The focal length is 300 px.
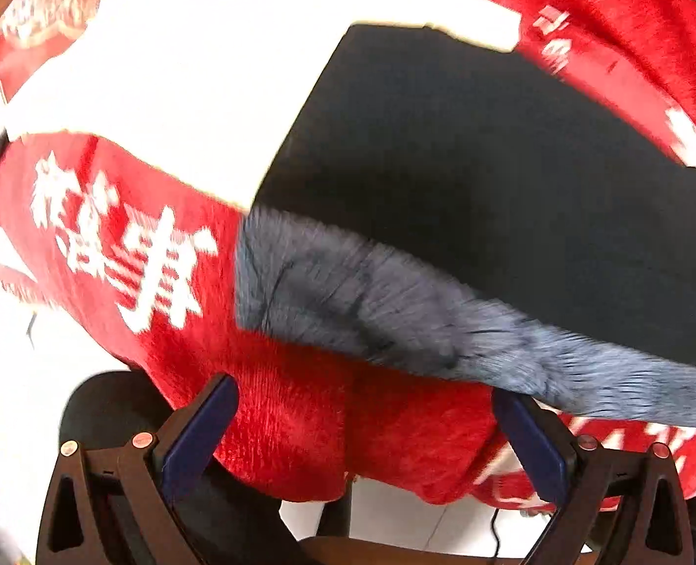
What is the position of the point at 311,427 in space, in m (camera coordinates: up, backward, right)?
(-0.057, -0.109, -0.015)

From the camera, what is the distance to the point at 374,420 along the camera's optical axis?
0.11 metres

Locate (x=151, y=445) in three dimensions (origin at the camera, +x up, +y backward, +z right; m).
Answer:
(-0.046, -0.063, -0.056)

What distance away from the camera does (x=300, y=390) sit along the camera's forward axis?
109 mm

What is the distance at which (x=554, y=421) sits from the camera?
0.227 ft

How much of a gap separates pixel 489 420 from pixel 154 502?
115 mm

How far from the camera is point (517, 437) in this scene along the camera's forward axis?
81 mm

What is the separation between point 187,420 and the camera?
76 mm

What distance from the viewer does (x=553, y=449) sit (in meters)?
0.06

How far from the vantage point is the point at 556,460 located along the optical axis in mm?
56

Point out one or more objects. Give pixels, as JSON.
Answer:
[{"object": "red cover", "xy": [124, 258]}, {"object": "dark chair", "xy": [114, 405]}, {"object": "grey fleecy band", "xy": [410, 317]}, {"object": "folded pants", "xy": [484, 189]}]

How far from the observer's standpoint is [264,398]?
0.11 metres
